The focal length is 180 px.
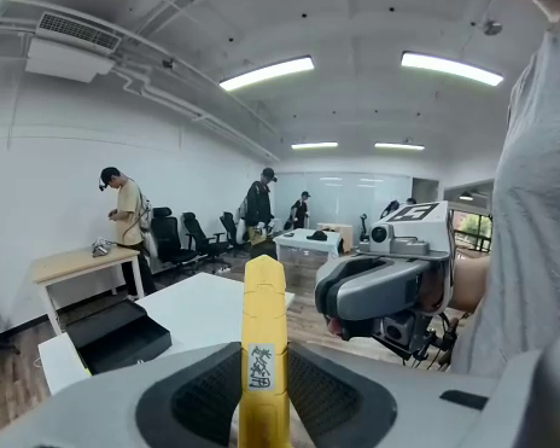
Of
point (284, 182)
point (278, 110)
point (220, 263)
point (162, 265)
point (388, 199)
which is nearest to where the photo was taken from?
point (162, 265)

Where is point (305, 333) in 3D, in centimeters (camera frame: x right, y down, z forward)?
(27.0, 104.8, 155.9)

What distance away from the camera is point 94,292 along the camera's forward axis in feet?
5.53

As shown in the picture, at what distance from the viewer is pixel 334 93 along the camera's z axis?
12.311 ft

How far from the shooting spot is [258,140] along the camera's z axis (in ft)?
17.52

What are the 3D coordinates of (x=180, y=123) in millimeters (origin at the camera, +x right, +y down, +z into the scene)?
(-1782, -1929, 2974)

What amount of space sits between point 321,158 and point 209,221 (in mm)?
4251

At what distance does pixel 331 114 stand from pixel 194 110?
3.71m

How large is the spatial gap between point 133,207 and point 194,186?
1.93m

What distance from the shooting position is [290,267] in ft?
11.63

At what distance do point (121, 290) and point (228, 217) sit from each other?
2.60m

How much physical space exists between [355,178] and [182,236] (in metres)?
5.29

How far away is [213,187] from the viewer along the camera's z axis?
401.5 centimetres

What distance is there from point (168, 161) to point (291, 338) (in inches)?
129.11

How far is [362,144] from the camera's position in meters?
5.61

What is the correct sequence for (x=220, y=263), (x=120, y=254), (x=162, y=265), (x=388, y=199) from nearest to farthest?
1. (x=120, y=254)
2. (x=162, y=265)
3. (x=220, y=263)
4. (x=388, y=199)

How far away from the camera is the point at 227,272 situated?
122.47 inches

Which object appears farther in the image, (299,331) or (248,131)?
(248,131)

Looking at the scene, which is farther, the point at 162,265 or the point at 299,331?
the point at 162,265

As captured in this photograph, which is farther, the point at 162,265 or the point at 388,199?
the point at 388,199

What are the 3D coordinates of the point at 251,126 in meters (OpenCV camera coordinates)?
(-0.744, -2.766, 4.906)

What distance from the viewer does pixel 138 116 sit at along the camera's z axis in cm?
215.9

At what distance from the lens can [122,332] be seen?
0.35m
